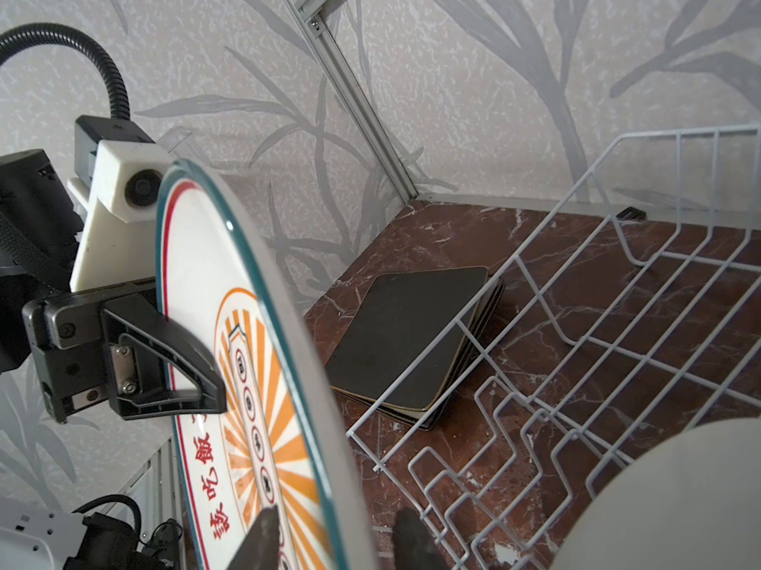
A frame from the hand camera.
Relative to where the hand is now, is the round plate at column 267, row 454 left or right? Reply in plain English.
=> Should be left.
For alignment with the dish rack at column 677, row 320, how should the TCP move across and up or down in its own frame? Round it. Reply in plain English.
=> The alignment correction needed for the dish rack at column 677, row 320 in the gripper's frame is 32 centimetres to the right and 7 centimetres down.
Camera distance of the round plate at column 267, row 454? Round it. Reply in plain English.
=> 13 centimetres.
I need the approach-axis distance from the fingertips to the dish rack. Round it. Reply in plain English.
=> It's 23 centimetres.
